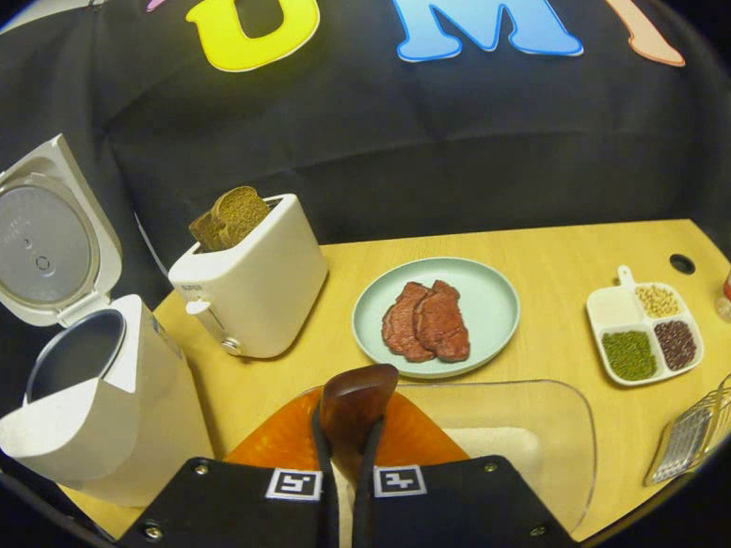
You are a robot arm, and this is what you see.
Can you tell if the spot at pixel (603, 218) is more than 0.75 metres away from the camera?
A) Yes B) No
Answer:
B)
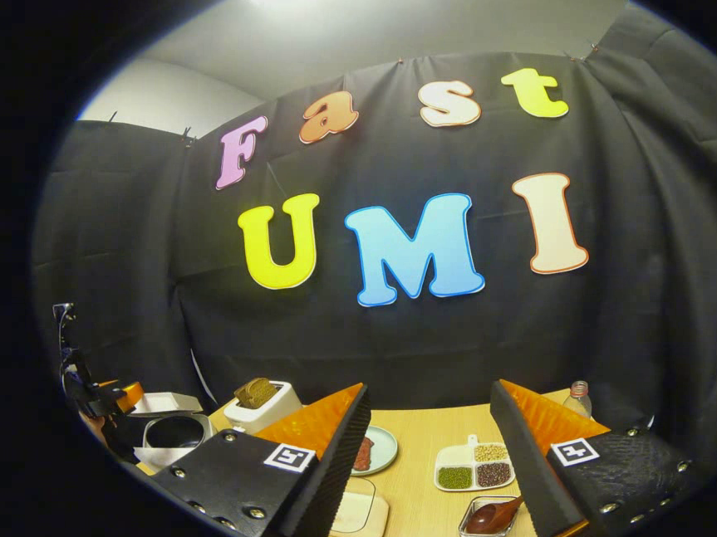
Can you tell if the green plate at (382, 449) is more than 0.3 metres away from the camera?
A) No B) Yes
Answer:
B)
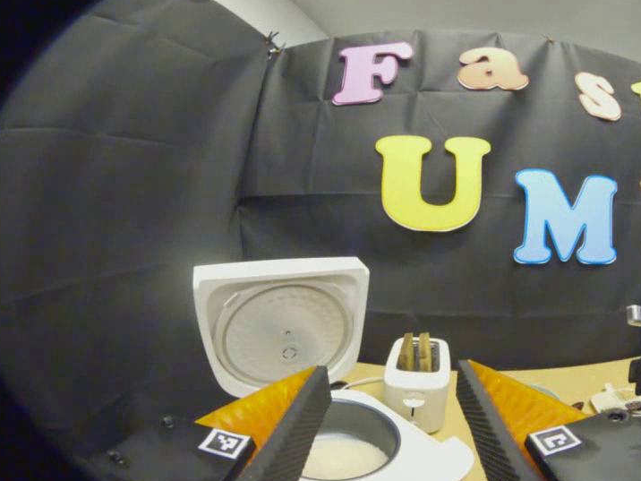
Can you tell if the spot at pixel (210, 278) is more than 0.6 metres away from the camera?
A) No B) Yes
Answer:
A)
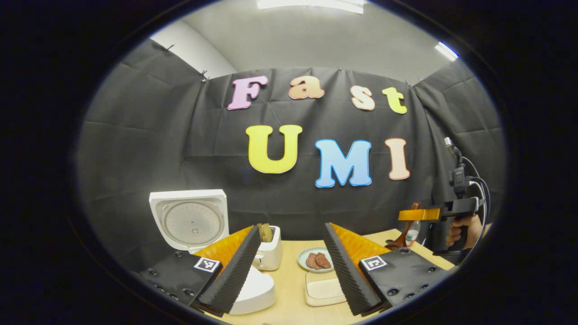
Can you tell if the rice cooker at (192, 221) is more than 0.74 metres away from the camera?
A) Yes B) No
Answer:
B)
